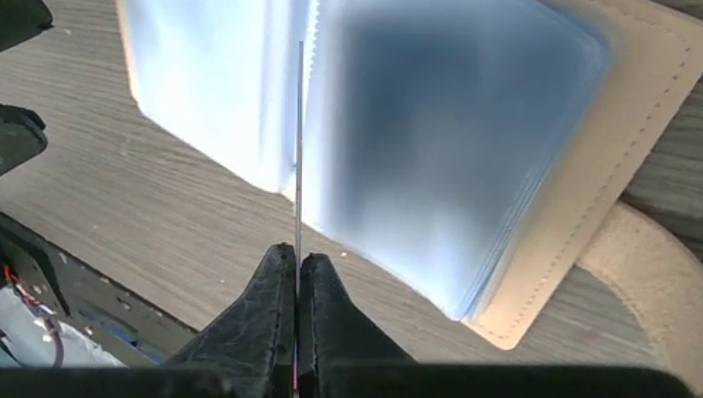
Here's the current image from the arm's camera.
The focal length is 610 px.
How far is the spot at pixel 53,343 from where the picture was taken? A rough figure will do. -> 58 cm
Q: distance between the spot at pixel 403,344 and the spot at pixel 125,41? A rough figure will do. -> 14 cm
Would you say the spot at pixel 403,344 sits under 37 cm away from the camera? -> yes
distance camera the spot at pixel 125,41
A rough figure will do. -> 20 cm
Which is at less depth: the spot at pixel 9,128 or the spot at pixel 624,78? -> the spot at pixel 624,78
